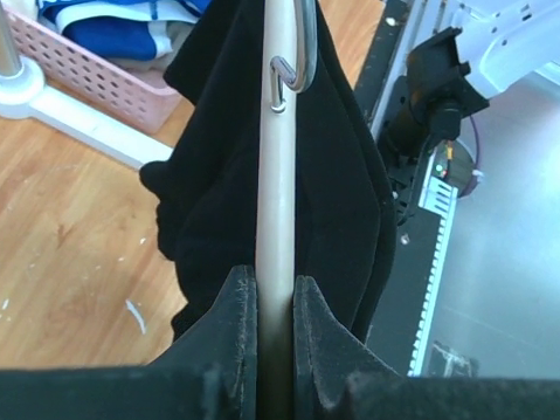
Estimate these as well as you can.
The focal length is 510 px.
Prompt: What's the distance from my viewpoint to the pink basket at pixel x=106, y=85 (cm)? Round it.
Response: Roughly 48 cm

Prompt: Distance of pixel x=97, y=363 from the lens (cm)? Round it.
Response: Roughly 42 cm

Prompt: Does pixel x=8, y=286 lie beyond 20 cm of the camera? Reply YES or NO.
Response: YES

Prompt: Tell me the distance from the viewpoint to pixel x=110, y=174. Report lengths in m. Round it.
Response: Roughly 0.49 m

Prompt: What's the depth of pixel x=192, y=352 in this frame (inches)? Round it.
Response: Roughly 3 in

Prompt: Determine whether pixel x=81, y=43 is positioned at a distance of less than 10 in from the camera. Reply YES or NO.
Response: NO

